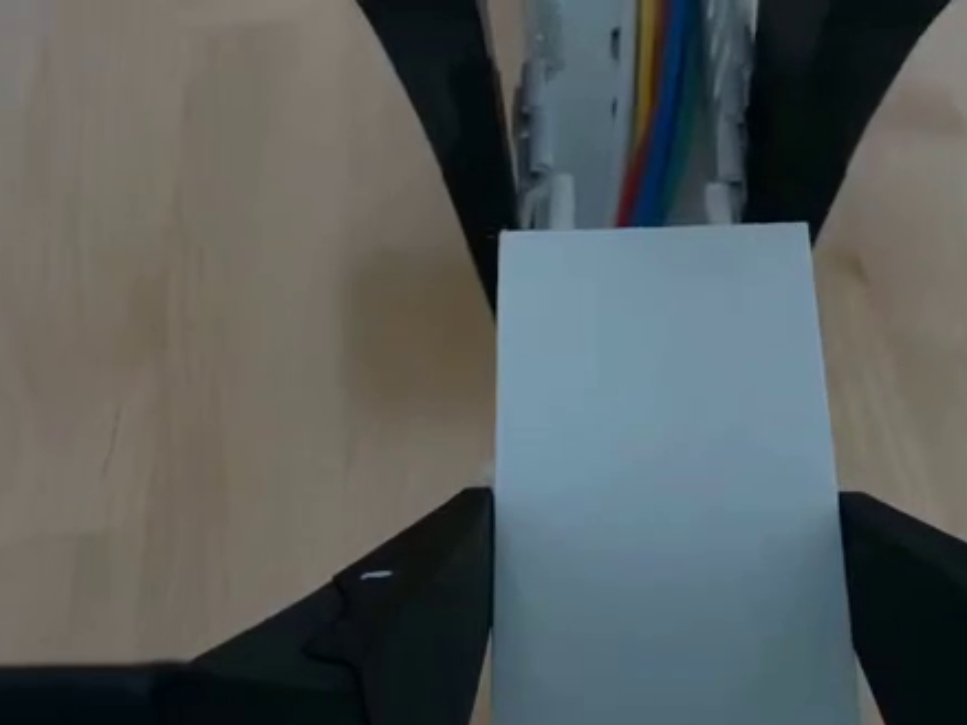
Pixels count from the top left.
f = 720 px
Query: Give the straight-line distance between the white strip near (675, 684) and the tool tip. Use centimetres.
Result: 2.3cm.
